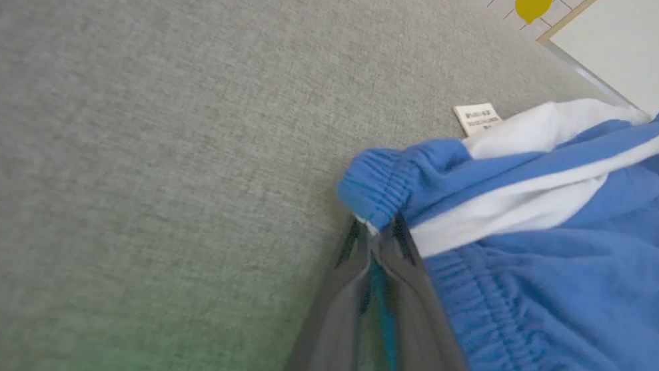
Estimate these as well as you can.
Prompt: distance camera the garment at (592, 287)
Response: around 4.6 inches

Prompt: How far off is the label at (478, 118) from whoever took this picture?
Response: around 5.6 inches

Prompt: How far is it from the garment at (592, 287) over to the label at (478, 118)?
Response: around 3.3 inches

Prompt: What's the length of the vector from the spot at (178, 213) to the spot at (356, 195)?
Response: around 1.8 inches

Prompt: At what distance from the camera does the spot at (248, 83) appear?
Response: around 4.2 inches

